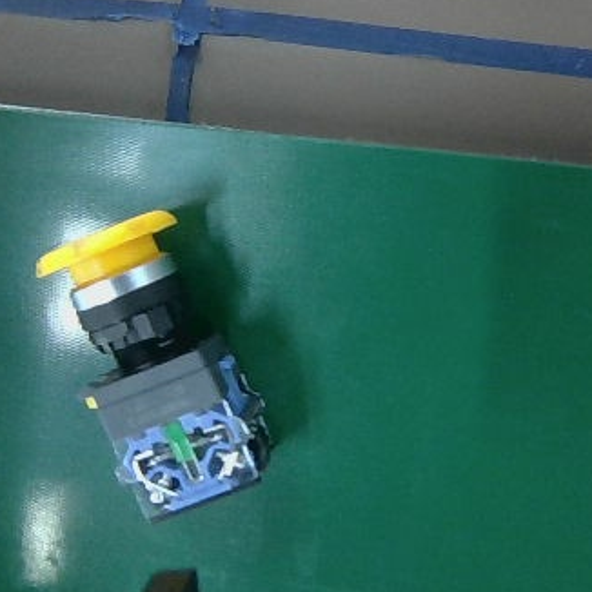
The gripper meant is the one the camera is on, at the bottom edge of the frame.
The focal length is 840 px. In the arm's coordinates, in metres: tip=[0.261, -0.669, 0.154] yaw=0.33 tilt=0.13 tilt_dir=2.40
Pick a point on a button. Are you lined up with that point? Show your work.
Button: pixel (151, 369)
Where the gripper would land: (449, 475)
Error right in the picture ≈ -0.080 m
Error up in the picture ≈ 0.036 m
Picture right, in the arm's axes = (cos(yaw), sin(yaw)) = (cos(0.33), sin(0.33)) = (0.946, 0.324)
Picture up, in the arm's axes = (-sin(yaw), cos(yaw)) = (-0.324, 0.946)
Move = error right · picture right + error up · picture up = -0.080 · (0.946, 0.324) + 0.036 · (-0.324, 0.946) = (-0.087, 0.008) m
New position = tip + move = (0.261, -0.669) + (-0.087, 0.008) = (0.174, -0.661) m
Length of the move = √((-0.087)² + 0.008²) = 0.087 m
Lined up (within 0.02 m)? 0.087 ≥ 0.02, so no
